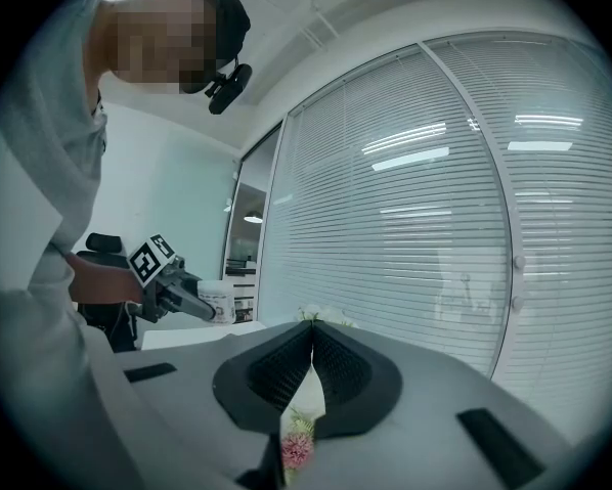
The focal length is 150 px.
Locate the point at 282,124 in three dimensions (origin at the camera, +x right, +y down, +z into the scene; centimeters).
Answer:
(-20.1, -99.7, 107.1)

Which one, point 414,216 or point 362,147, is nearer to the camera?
point 414,216

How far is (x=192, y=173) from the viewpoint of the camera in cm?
135.9

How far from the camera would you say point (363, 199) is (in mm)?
538

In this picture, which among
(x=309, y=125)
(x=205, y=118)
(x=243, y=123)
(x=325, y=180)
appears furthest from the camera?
(x=243, y=123)

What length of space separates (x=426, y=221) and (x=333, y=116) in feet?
2.562

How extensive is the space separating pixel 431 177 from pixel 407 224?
0.568ft

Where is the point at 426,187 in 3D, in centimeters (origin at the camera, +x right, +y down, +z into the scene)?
(37.3, -17.8, 38.4)

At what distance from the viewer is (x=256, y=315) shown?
89.5 cm

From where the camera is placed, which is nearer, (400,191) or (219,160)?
(400,191)

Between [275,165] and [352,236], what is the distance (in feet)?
2.669

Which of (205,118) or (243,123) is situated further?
(243,123)

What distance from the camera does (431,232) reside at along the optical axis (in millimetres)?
367

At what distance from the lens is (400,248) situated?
0.428 metres

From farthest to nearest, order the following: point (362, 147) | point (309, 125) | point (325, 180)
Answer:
point (309, 125) > point (325, 180) > point (362, 147)

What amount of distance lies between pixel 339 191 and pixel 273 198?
1.617 ft

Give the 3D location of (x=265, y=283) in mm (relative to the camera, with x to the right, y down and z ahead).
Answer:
(-237, 228, 878)

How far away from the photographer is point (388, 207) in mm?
469

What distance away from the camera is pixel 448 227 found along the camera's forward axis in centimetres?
33.2

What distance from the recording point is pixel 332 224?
62.4cm

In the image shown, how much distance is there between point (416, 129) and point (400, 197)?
290 mm

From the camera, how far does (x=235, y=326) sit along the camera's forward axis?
0.758m

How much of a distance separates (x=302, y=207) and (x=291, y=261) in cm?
27.9
